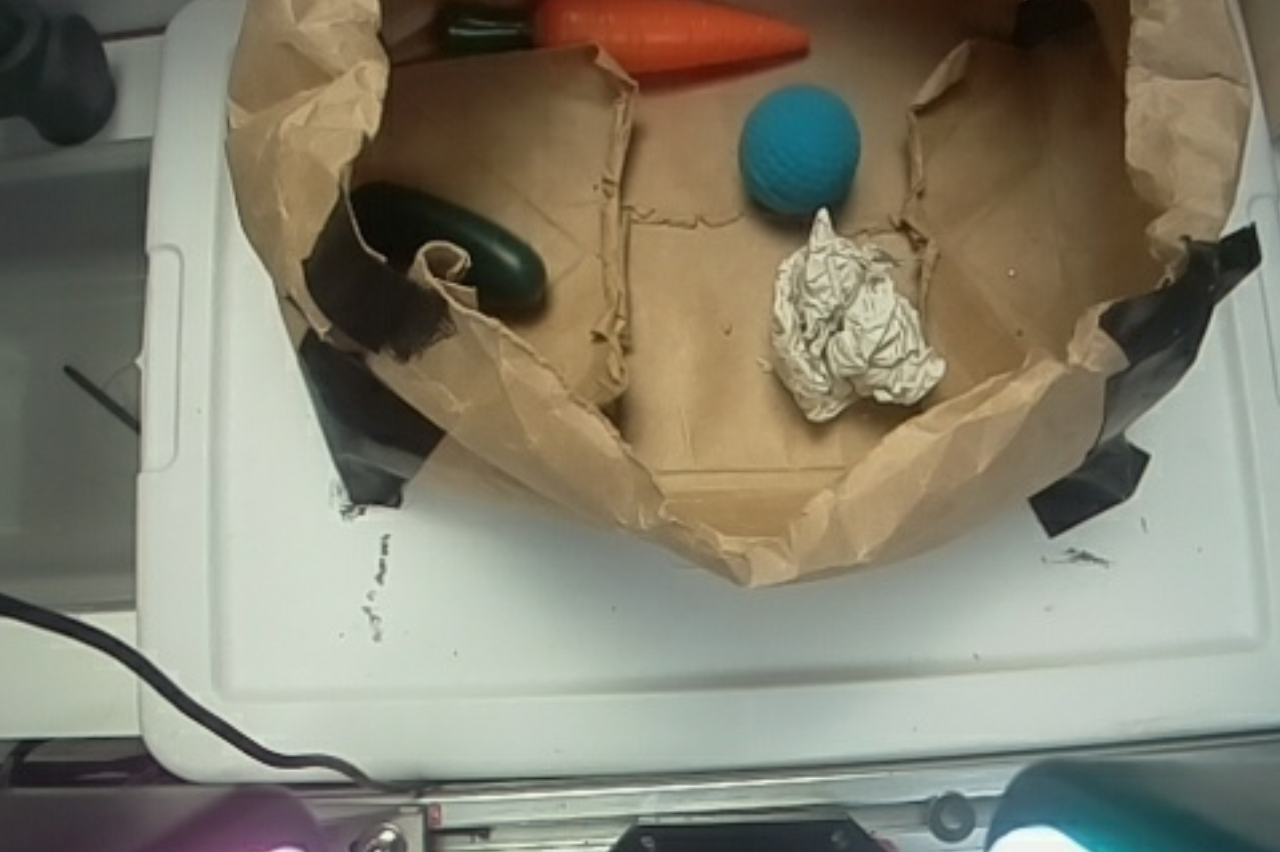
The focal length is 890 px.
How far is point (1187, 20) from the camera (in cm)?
19.7
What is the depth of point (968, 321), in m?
0.296
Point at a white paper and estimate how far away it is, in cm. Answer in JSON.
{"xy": [851, 327], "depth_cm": 26.7}
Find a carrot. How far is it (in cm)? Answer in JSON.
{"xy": [664, 30], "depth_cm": 29.5}
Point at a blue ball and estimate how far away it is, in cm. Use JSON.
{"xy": [803, 145], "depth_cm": 27.5}
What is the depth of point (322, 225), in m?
0.184
